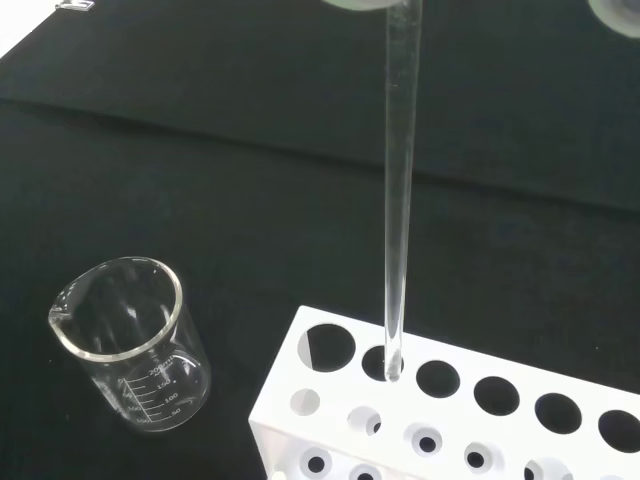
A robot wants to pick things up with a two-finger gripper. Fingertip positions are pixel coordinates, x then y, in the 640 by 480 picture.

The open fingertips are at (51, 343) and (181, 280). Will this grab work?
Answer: Yes

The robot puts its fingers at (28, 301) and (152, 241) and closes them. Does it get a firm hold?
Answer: No

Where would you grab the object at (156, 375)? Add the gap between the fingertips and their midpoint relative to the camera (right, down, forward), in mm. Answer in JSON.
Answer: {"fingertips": [[57, 375], [202, 297]], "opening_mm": 90, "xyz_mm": [-111, 55, 359]}

